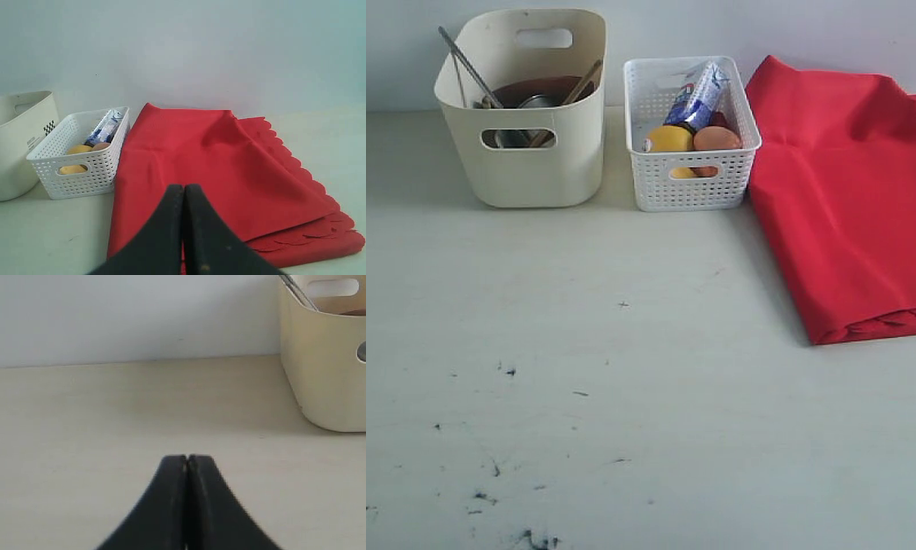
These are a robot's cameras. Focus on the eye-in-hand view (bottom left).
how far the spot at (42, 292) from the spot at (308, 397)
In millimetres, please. Approximately 395 mm.
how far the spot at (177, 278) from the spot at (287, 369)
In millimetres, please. Approximately 202 mm.
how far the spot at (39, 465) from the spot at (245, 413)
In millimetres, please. Approximately 241 mm.
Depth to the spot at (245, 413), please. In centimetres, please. Approximately 53.0 cm.
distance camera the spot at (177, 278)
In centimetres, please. Approximately 60.3 cm.
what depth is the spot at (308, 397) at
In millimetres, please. Approximately 490 mm.
